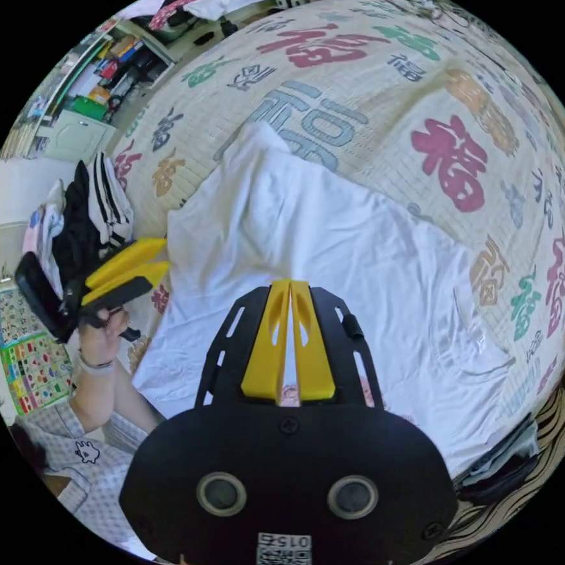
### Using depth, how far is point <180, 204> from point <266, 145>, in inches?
5.6

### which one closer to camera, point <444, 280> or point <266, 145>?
point <444, 280>

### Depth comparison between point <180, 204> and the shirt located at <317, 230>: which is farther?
point <180, 204>

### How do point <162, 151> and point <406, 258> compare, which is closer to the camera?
point <406, 258>

